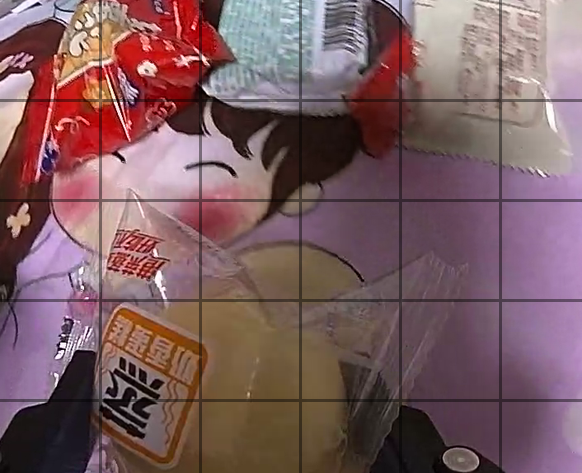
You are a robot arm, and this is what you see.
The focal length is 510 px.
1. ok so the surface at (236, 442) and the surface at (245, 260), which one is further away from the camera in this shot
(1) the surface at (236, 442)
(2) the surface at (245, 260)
2
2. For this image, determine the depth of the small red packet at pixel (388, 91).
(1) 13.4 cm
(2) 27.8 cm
1
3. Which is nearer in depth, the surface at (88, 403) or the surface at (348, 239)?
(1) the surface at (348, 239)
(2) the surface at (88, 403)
2
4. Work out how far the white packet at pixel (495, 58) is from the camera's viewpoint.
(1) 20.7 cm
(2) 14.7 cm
2
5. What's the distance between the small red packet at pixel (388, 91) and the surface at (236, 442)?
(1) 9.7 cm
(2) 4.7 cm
1
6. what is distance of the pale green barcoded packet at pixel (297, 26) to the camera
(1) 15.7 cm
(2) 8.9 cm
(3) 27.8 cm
1
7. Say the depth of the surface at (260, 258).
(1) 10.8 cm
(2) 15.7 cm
2
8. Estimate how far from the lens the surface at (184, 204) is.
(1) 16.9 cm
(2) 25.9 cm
1
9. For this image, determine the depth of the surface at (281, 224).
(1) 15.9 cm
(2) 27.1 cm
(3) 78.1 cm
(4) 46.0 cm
1
